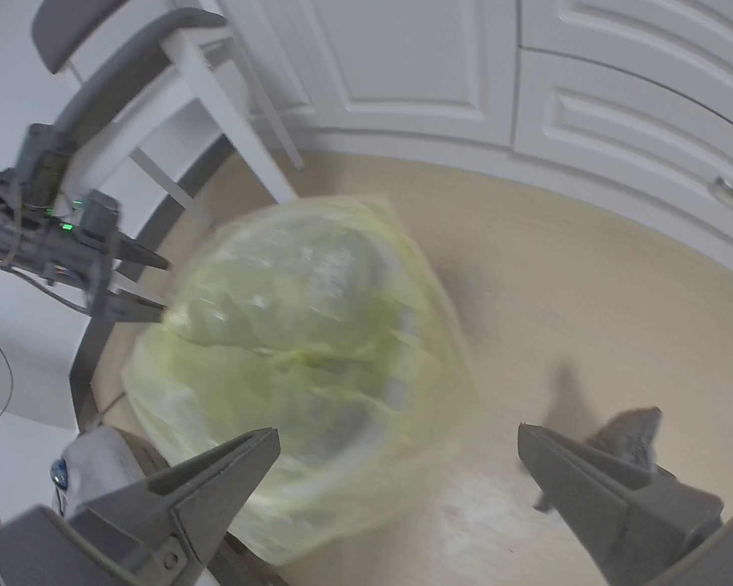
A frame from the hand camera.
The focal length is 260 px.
depth reading for the spot at pixel (x=451, y=471) = 0.29 m
distance from camera to the spot at pixel (x=585, y=236) = 0.36 m
estimated depth of the spot at pixel (x=464, y=205) = 0.47 m
3D distance between the spot at pixel (x=530, y=292) and the spot at pixel (x=464, y=205) = 0.21 m
the spot at pixel (x=291, y=508) or the spot at pixel (x=192, y=151) nearer camera = the spot at pixel (x=291, y=508)
measured depth of the spot at pixel (x=429, y=82) = 0.37 m
camera range to the spot at pixel (x=530, y=292) = 0.36 m
distance between the spot at pixel (x=192, y=151) and the spot at pixel (x=585, y=236) = 1.18 m
